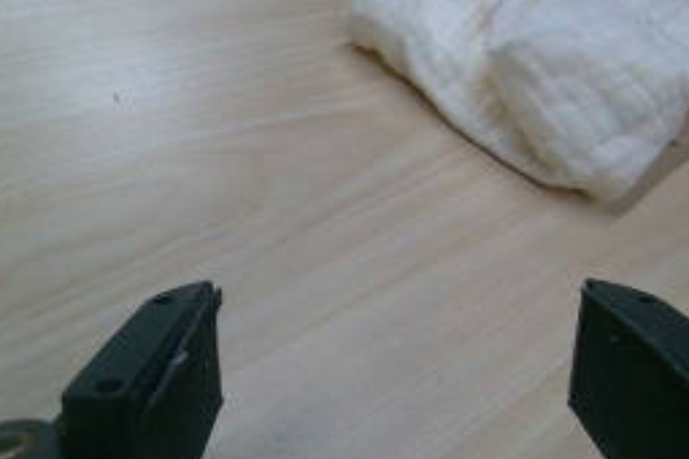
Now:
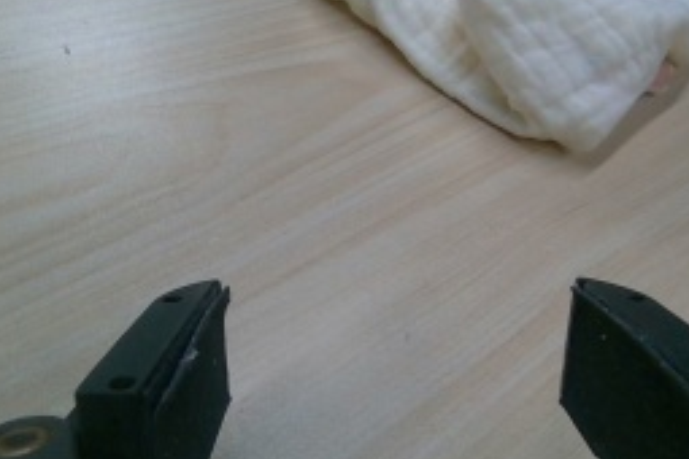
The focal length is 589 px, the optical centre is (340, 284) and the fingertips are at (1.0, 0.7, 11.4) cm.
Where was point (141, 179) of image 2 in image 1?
[185, 223]
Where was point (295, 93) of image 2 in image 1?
[331, 140]
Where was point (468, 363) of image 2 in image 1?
[497, 408]
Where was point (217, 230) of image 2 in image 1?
[255, 274]
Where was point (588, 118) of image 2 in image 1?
[614, 169]
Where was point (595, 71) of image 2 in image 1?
[621, 124]
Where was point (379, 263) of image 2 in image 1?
[410, 308]
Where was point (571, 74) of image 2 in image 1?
[598, 126]
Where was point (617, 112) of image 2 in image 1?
[643, 162]
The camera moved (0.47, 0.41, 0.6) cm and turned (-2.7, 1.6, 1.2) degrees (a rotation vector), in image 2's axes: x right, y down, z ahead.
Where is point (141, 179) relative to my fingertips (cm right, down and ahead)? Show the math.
In image 1: (185, 223)
Lens distortion: small
Without the rotation = (185, 223) rotated by (2.7, -1.6, -1.2) degrees = (165, 198)
Parallax in x = 165 − 141 = 24 px
Pixels from centre = 165 − 340 = -175 px
Depth = (focal length × move right − pixels from centre × move ahead) ÷ parallax = (589 × 0.47 − (-175) × 0.6) ÷ 24 = (276.83 − (-105)) ÷ 24 = 381.83 ÷ 24 = 15.9 cm
Right of the camera = (x − centre x) × depth ÷ focal length = (141 − 340) × 15.9 ÷ 589 = -5.4 cm
Down from the camera = (y − centre y) × depth ÷ focal length = (179 − 284) × 15.9 ÷ 589 = -2.8 cm
Offset = (right, down, depth) − fingertips = (-5.4, -2.8, 15.9) − (1.0, 0.7, 11.4) = (-6.4, -3.5, 4.5) cm
Would the fingertips close on that exact spot? no
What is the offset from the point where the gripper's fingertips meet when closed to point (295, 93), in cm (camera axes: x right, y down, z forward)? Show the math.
In image 1: (331, 140)
Lens distortion: small
Without the rotation = (331, 140) rotated by (2.7, -1.6, -1.2) degrees = (311, 110)
Parallax in y = 110 − 93 = 17 px
Pixels from centre = 110 − 284 = -174 px
Depth = (focal length × move down − pixels from centre × move ahead) ÷ parallax = (589 × 0.41 − (-174) × 0.6) ÷ 17 = (241.49 − (-104.4)) ÷ 17 = 345.89 ÷ 17 = 20.3 cm
Right of the camera = (x − centre x) × depth ÷ focal length = (295 − 340) × 20.3 ÷ 589 = -1.6 cm
Down from the camera = (y − centre y) × depth ÷ focal length = (93 − 284) × 20.3 ÷ 589 = -6.6 cm
Offset = (right, down, depth) − fingertips = (-1.6, -6.6, 20.3) − (1.0, 0.7, 11.4) = (-2.6, -7.3, 8.9) cm
Would the fingertips close on that exact spot? no
